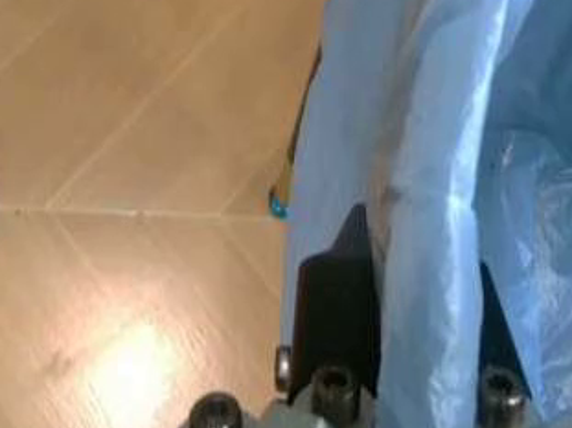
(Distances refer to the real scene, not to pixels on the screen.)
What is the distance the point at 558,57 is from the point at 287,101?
57.9 centimetres

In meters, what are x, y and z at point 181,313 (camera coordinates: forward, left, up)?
(0.709, 0.119, -0.087)

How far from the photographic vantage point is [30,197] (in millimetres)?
722

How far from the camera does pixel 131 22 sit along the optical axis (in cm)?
78.5

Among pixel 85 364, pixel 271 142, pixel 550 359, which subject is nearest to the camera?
pixel 550 359

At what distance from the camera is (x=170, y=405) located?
68.5cm

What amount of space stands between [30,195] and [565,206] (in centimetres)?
63.7

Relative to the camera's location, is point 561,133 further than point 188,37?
No

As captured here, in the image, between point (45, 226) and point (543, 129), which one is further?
point (45, 226)

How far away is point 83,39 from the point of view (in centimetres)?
77.3

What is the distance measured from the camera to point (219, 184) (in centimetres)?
75.0

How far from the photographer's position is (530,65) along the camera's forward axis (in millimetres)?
220

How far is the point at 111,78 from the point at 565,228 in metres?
0.638

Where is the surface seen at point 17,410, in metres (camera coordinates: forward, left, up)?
(0.666, 0.288, -0.160)

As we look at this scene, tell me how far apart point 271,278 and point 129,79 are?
0.258m

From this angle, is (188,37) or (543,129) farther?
(188,37)

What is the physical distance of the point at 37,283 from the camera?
2.298 ft

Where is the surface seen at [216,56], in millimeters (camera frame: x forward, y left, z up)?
(787, 86, 154)

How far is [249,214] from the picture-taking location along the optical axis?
0.745 m

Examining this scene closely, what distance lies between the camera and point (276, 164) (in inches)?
30.03

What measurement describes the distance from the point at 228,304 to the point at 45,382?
0.692 feet

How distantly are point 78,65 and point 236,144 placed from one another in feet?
0.679

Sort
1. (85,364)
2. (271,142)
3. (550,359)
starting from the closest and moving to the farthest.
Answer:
1. (550,359)
2. (85,364)
3. (271,142)
